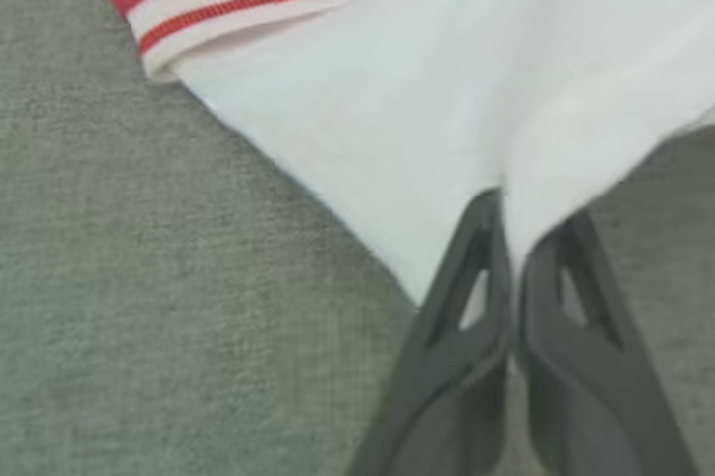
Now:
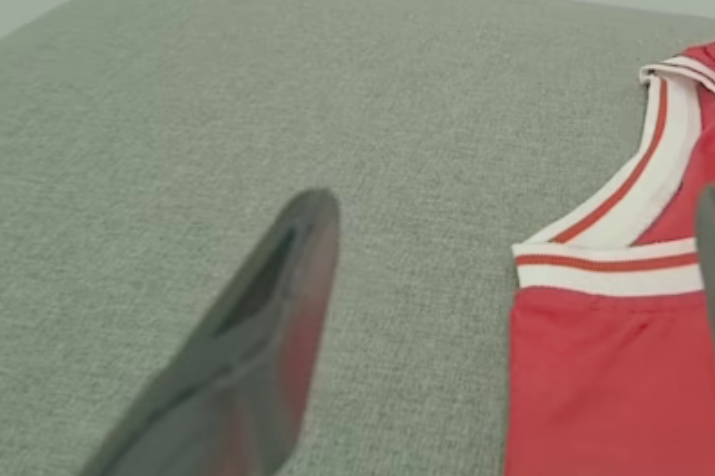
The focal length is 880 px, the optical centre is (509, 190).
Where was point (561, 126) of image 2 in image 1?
out of view
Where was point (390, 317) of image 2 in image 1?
out of view
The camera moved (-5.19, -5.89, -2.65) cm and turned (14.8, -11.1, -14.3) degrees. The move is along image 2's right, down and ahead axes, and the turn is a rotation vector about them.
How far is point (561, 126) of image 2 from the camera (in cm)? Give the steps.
Same point in image 1: out of view, so can't triangulate
Depth by eye ~ 35.5 cm
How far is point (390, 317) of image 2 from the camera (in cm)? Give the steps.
Same point in image 1: out of view, so can't triangulate
Depth by eye ~ 26.2 cm
